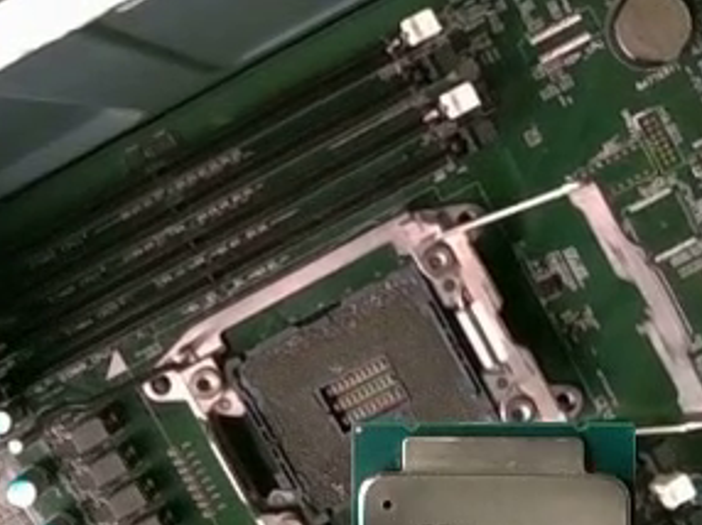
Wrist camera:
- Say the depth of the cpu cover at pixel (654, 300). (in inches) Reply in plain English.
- Looks like 9.5 inches.
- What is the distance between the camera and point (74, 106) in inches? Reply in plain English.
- Maybe 9.1 inches.
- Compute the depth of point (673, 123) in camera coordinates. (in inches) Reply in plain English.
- Around 9.9 inches.
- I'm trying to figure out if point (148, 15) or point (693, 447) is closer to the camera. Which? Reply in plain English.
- point (148, 15)
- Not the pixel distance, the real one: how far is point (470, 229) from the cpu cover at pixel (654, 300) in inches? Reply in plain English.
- Around 2.0 inches, point to point.
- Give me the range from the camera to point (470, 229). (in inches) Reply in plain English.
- 10.2 inches, roughly.
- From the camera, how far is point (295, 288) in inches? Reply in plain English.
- Roughly 10.4 inches from the viewpoint.
